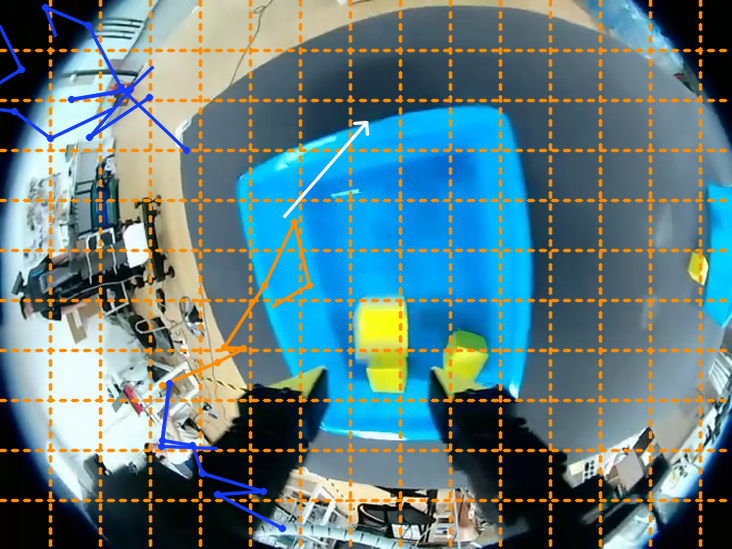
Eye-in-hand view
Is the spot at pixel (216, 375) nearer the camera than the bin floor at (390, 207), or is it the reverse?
The bin floor at (390, 207).
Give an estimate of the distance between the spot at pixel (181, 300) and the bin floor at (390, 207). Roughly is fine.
70 inches.
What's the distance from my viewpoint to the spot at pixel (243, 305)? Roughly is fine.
10 inches.
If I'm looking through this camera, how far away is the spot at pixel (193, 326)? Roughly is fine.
51 inches.
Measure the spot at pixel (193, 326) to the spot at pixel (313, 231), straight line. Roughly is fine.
66 inches.
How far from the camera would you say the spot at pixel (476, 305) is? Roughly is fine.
8 inches.
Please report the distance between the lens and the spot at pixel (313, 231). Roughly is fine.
8 inches.
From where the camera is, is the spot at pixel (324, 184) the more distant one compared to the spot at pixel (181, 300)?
Nope.
